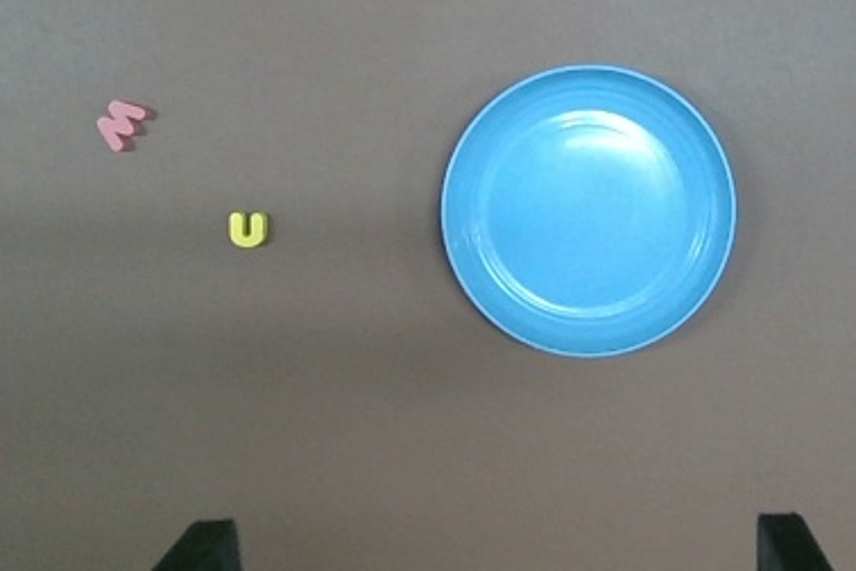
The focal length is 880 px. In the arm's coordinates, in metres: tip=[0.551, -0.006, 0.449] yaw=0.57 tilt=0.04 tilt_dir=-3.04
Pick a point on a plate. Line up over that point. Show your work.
Plate: at (587, 211)
Going straight down, the gripper lands at: (559, 232)
Error right in the image ≈ 0.019 m
Error up in the image ≈ 0.014 m
Image right, in the arm's axes = (cos(yaw), sin(yaw)) = (cos(0.57), sin(0.57)) = (0.842, 0.540)
Image up, in the arm's axes = (-sin(yaw), cos(yaw)) = (-0.540, 0.842)
Move = error right × image right + error up × image up = 0.019 × (0.842, 0.540) + 0.014 × (-0.540, 0.842) = (0.008, 0.022) m
New position = tip + move = (0.551, -0.006) + (0.008, 0.022) = (0.559, 0.016) m
Distance to move = √(0.008² + 0.022²) = 0.023 m
Lined up to begin with (within 0.02 m)? 0.023 ≥ 0.02, so no
